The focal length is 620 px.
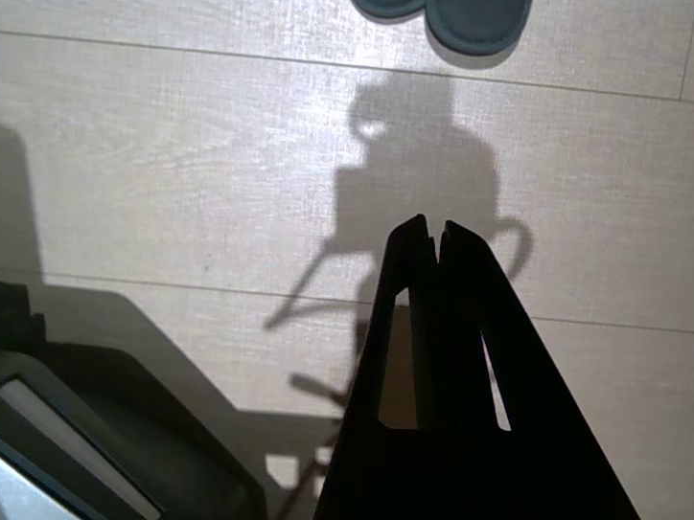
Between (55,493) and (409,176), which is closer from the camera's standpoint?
(55,493)

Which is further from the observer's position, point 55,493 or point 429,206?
point 429,206

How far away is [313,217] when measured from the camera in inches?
20.69

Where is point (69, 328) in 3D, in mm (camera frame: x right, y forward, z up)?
(-243, 558, -60)

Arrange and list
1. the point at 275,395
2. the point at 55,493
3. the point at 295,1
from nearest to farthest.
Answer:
1. the point at 55,493
2. the point at 295,1
3. the point at 275,395

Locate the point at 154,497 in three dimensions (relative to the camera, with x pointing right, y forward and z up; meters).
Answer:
(-0.116, 0.382, -0.144)

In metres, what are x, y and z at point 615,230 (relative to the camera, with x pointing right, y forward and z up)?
(0.230, 0.514, 0.026)

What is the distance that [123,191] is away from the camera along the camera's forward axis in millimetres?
529

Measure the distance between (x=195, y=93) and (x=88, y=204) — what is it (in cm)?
13.1

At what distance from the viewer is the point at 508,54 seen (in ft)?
1.606

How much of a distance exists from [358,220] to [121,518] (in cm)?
28.4

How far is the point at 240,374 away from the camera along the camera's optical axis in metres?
0.559

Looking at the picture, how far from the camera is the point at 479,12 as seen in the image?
456 mm

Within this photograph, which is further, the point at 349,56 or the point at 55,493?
the point at 349,56

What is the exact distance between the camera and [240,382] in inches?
22.06

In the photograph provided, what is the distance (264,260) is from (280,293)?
1.27 inches

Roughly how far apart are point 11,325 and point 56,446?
202 mm

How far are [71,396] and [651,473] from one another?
50.0 centimetres

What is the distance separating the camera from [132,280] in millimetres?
545

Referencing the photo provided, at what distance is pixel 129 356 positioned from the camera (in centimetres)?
56.1

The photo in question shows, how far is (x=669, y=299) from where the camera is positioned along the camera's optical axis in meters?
0.525

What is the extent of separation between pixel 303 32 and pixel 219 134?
0.352ft

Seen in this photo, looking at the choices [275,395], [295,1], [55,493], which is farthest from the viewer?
[275,395]
